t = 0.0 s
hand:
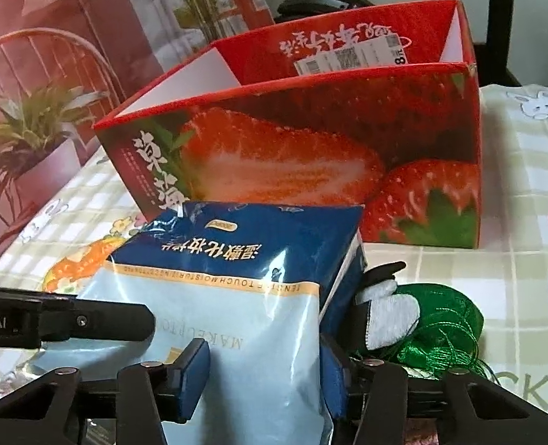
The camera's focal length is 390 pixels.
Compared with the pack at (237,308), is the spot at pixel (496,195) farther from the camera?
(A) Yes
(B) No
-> (A) Yes
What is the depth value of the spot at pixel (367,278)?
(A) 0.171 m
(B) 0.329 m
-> (A) 0.171 m
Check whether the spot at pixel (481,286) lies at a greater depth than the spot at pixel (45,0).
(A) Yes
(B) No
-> (B) No
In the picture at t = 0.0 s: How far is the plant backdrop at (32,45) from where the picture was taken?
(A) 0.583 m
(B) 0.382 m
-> (A) 0.583 m
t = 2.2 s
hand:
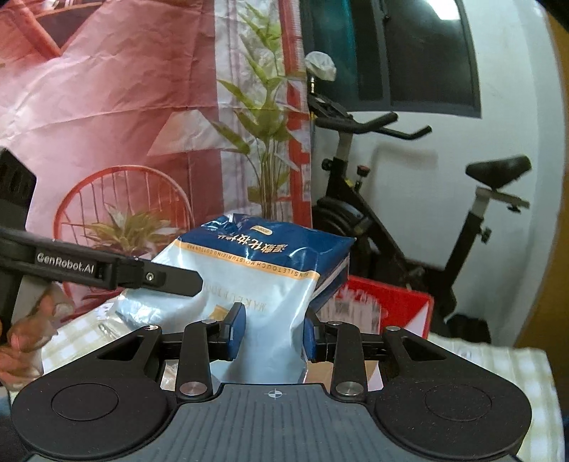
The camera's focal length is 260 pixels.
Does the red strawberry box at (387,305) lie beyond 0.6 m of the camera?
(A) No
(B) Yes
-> (A) No
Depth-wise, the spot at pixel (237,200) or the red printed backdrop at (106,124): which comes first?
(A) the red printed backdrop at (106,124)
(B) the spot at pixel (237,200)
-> (A) the red printed backdrop at (106,124)
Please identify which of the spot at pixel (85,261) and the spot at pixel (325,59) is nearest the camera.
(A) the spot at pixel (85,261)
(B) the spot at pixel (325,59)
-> (A) the spot at pixel (85,261)
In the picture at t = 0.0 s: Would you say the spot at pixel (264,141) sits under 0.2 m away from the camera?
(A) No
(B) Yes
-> (A) No
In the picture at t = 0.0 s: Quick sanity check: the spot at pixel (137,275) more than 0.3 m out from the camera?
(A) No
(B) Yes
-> (A) No
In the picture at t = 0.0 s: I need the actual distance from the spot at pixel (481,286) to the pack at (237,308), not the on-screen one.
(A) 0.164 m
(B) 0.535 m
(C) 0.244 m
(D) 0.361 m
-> (A) 0.164 m
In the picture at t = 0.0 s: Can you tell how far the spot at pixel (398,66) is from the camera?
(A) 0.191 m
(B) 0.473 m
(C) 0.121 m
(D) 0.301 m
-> (A) 0.191 m
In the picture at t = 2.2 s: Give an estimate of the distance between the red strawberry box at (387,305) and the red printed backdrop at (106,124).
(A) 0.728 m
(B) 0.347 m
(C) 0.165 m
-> (A) 0.728 m
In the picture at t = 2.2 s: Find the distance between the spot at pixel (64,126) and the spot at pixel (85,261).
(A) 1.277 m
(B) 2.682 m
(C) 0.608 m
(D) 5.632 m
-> (C) 0.608 m
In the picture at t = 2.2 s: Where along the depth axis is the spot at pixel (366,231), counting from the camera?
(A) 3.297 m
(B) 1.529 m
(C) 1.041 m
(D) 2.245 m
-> (C) 1.041 m
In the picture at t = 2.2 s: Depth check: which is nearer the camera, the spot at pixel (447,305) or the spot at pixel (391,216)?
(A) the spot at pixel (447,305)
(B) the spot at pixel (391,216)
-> (A) the spot at pixel (447,305)
